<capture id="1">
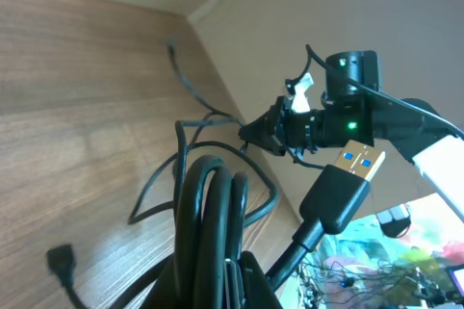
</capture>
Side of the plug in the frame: left.
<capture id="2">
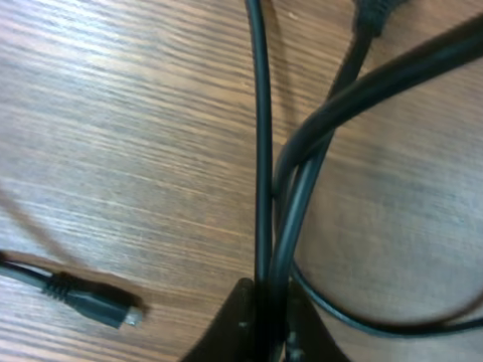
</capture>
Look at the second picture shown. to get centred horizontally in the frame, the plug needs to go right.
